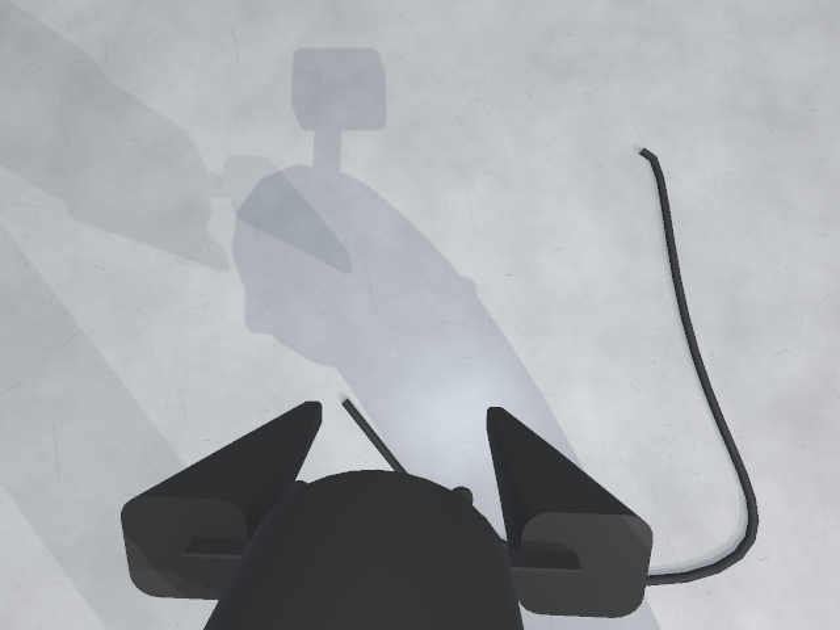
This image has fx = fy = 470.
<question>How far must the end effector move forward until its tips are level with the point at (129, 42) (centimetres)?</question>
<answer>17.5</answer>
<question>With depth held fixed, what translation aligns the gripper with the point at (764, 297) (centimetres)? Count right and down as positive.</question>
<answer>(+19.9, -2.5)</answer>
<question>How far would my fingertips travel in a straight line to get to the point at (729, 313) (centimetres)?</question>
<answer>20.5</answer>
<question>For alignment with the point at (129, 42), is a left correction of the hand required? Yes or no?</question>
<answer>yes</answer>
<question>How big a vertical shift, in the tool frame, aims the gripper at the point at (129, 42) (centimetres)? Use signs: + is down.</question>
<answer>-17.9</answer>
